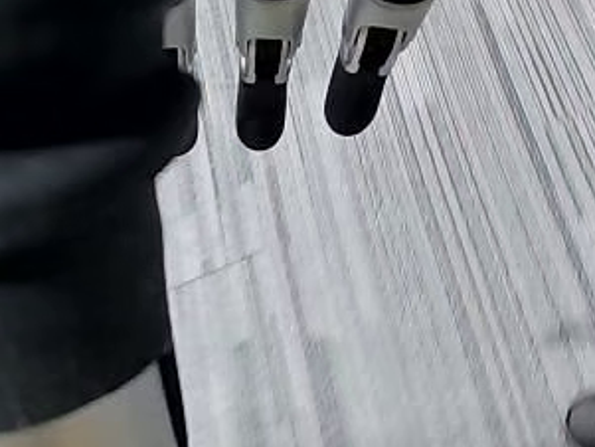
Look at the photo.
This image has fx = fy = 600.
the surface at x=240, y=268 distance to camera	75.0 cm
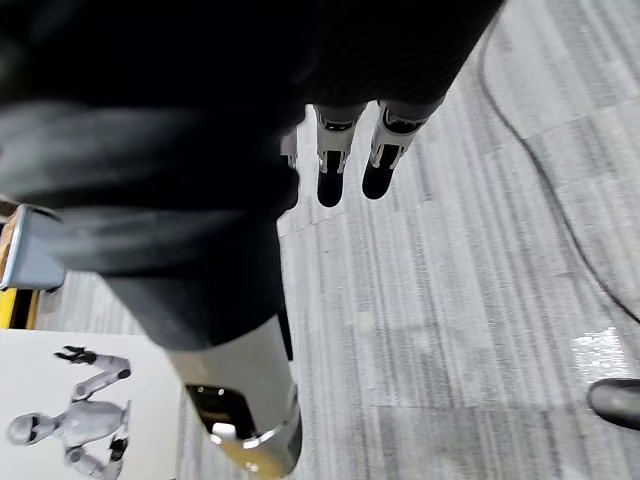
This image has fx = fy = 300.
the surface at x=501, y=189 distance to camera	56.6 cm
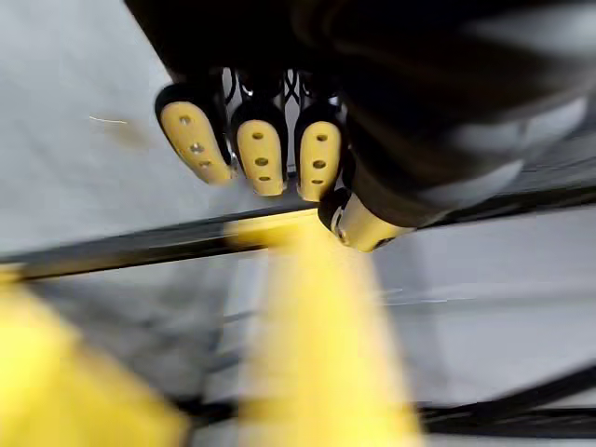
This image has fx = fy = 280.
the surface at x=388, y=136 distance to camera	5.4 cm
